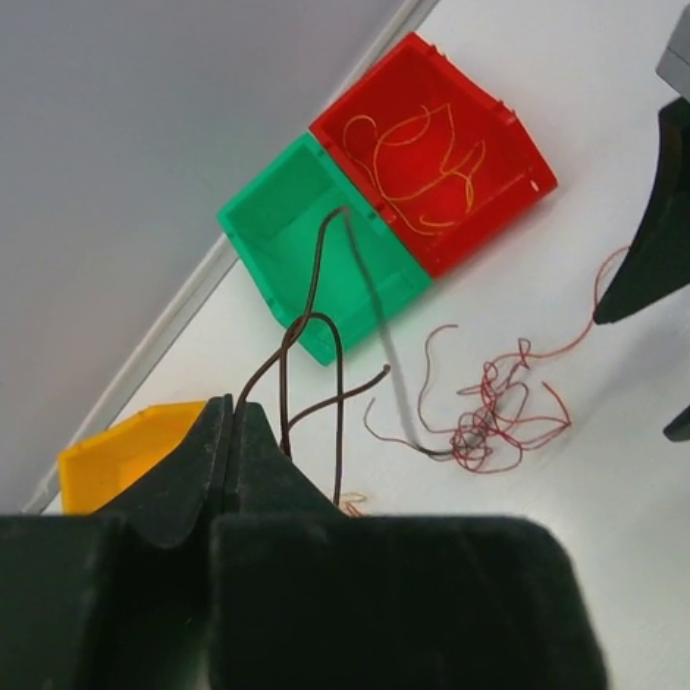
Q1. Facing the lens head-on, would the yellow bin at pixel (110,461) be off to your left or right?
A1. right

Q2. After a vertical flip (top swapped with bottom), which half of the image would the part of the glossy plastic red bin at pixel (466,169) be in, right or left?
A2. right

